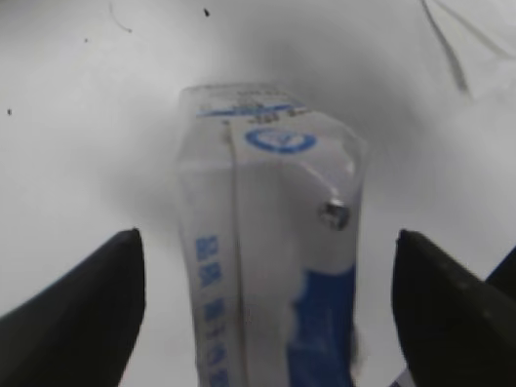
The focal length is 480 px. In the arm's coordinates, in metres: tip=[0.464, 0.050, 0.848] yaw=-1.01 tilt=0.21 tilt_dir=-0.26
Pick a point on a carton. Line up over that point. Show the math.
Carton: at (274, 212)
Where the gripper would land: (270, 268)
Gap right in the image ≈ -0.005 m
Gap up in the image ≈ 0.027 m
Image right, in the arm's axes = (cos(yaw), sin(yaw)) = (cos(-1.01), sin(-1.01)) = (0.532, -0.847)
Image up, in the arm's axes = (-sin(yaw), cos(yaw)) = (0.847, 0.532)
Move = gap right × image right + gap up × image up = -0.005 × (0.532, -0.847) + 0.027 × (0.847, 0.532) = (0.020, 0.019) m
New position = tip + move = (0.464, 0.050) + (0.020, 0.019) = (0.484, 0.069) m
Distance to move = √(0.020² + 0.019²) = 0.028 m
Lined up before the move (within 0.02 m)? 0.028 ≥ 0.02, so no
